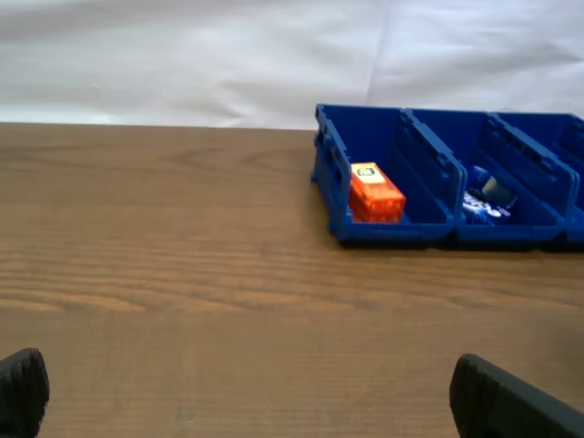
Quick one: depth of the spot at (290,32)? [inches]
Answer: 20.8 in.
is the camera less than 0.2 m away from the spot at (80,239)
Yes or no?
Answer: No.
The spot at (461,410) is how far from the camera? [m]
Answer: 0.092 m.
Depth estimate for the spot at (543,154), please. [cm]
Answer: 41.2 cm.
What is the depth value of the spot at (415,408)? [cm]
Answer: 26.8 cm.
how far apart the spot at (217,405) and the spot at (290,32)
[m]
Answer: 0.445 m.
